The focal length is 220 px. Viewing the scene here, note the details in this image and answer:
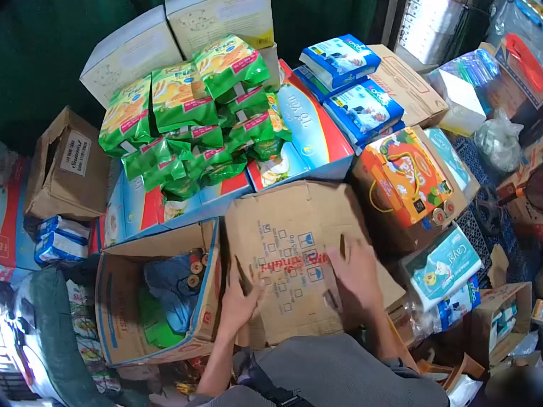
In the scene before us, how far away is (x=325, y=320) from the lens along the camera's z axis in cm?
44.2

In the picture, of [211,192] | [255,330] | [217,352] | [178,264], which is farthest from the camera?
[178,264]

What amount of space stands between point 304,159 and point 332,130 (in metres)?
0.13

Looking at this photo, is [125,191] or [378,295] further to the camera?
[125,191]

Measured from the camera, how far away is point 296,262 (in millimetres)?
497

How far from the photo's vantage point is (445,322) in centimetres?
47.6

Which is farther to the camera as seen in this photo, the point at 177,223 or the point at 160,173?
the point at 177,223

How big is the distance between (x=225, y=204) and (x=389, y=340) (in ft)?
1.75

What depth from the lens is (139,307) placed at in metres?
0.63

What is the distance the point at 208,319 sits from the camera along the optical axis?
0.46 meters

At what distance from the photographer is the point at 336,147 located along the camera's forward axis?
56.4 cm

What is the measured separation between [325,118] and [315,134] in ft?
0.21

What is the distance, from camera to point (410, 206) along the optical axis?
482mm

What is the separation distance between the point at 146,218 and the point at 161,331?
436mm

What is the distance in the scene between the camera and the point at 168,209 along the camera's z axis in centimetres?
56.2

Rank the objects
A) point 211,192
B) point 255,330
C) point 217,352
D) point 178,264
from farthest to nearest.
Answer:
point 178,264, point 211,192, point 255,330, point 217,352

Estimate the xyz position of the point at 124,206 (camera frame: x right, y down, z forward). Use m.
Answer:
(-0.483, 0.010, 0.593)

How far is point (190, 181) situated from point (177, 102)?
249 mm

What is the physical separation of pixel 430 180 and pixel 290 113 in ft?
1.54

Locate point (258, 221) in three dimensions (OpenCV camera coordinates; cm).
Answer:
(-3.0, 4.3, 52.7)

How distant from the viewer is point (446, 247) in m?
0.55

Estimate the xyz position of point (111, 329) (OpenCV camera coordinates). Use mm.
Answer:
(-509, 400, 459)

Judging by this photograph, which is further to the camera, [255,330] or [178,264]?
[178,264]
